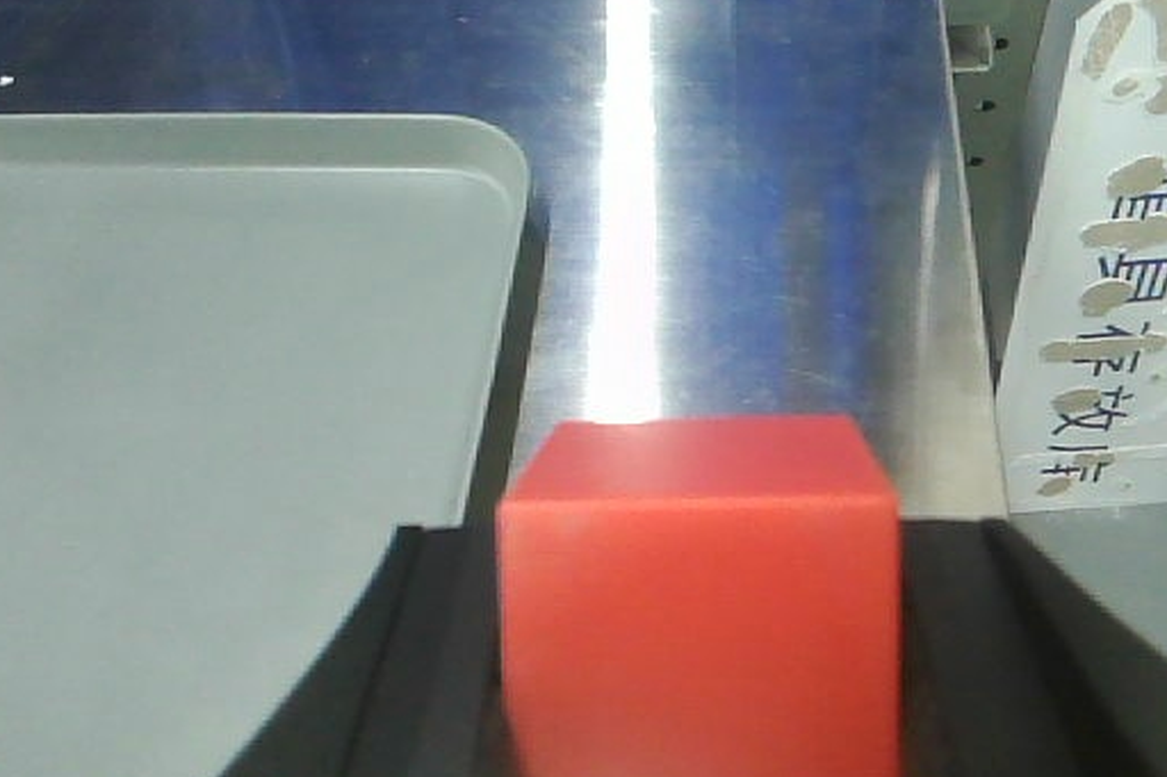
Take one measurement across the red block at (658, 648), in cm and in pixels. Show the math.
Actual size: about 3.2 cm
Edges: (504, 648), (896, 648)
Size in pixels = 896 - 504 = 392 px
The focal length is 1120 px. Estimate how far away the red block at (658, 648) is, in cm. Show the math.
Distance = focal length * actual size / size in pixels = 1120 * 3.2 / 392 = 9.1 cm
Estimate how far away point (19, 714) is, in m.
0.271
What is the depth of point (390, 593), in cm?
10.1
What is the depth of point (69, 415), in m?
0.322
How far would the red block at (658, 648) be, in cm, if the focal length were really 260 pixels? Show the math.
Distance = focal length * actual size / size in pixels = 260 * 3.2 / 392 = 2.1 cm
